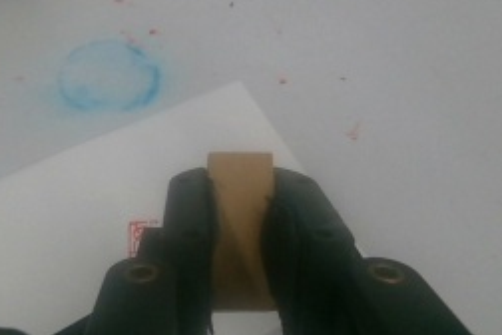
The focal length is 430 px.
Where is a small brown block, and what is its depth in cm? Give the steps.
Position in the image: (240, 180)
Edge pixels: (240, 152), (243, 309)
Size in the image = sqrt((243 - 240)^2 + (309 - 152)^2) = 157 px
Physical size ≈ 3.8 cm
Depth = focal length * physical size / size in the image = 430 * 3.8 / 157 = 10.4 cm
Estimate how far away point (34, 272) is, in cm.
16.6
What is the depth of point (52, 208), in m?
0.178
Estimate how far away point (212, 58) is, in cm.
22.0
